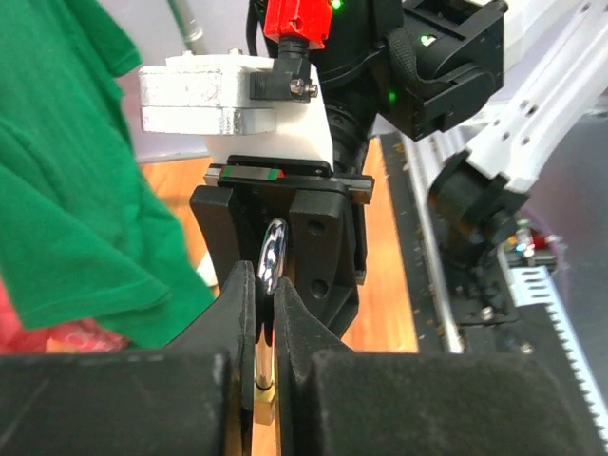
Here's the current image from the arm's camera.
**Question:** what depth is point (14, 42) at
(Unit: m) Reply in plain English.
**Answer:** Relative to the camera, point (14, 42) sits at a depth of 0.303 m.

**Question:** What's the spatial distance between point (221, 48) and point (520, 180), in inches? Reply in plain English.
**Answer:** Point (221, 48) and point (520, 180) sit about 19.1 in from each other.

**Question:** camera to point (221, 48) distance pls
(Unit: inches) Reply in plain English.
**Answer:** From where the picture was taken, point (221, 48) is about 25.5 in away.

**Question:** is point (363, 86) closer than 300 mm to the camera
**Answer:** Yes.

